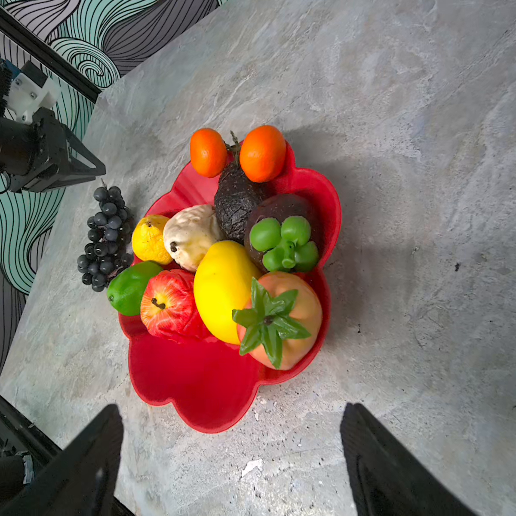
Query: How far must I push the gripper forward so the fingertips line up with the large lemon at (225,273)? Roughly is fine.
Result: 15cm
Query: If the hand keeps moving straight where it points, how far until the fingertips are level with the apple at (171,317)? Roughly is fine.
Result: 15cm
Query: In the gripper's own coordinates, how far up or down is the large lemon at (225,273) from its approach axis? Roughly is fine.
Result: down: 3cm
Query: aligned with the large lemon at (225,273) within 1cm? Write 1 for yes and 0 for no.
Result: 0
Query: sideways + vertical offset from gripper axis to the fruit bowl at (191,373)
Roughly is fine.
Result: left: 3cm and down: 13cm
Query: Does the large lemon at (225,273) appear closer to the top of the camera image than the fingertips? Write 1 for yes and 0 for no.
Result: 1
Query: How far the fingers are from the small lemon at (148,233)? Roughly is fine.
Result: 25cm
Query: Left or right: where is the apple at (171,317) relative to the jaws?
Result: left
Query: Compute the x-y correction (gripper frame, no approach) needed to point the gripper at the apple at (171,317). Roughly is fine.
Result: left: 5cm and down: 8cm
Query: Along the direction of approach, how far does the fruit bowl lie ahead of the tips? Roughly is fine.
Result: 14cm
